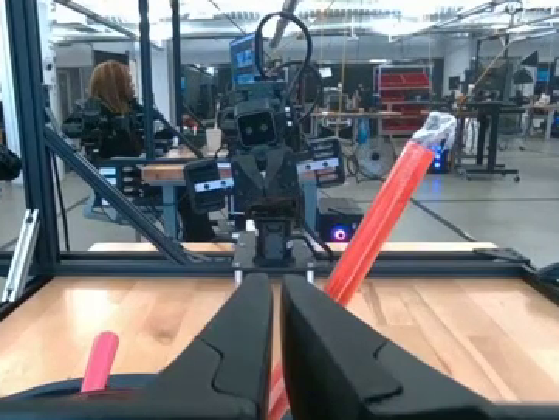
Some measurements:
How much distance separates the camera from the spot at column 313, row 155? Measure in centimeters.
62.1cm.
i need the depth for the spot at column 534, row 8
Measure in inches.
185.3in.
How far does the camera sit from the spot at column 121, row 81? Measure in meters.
2.742m.
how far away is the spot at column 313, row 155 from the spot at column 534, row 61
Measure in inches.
192.3in.
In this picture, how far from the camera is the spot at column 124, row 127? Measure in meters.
2.590m.
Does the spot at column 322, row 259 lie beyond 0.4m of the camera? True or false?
True.
